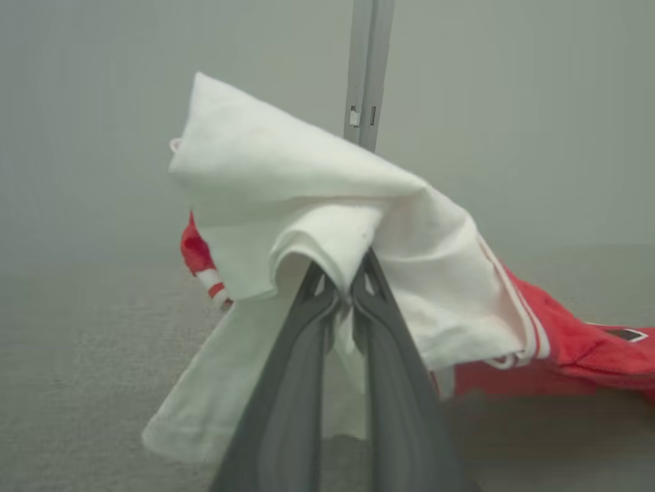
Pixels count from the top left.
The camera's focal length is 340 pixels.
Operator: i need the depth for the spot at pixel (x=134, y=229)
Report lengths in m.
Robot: 0.633 meters from the camera.
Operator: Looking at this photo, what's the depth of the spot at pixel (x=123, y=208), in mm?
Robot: The camera is 609 millimeters from the spot at pixel (x=123, y=208).
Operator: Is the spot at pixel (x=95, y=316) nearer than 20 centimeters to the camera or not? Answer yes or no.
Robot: no
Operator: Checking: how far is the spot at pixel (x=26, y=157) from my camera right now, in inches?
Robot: The depth is 21.1 inches.
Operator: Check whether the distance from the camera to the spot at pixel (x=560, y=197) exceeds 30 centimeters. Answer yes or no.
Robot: yes
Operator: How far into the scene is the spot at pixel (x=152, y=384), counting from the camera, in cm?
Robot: Close to 23.6 centimeters.
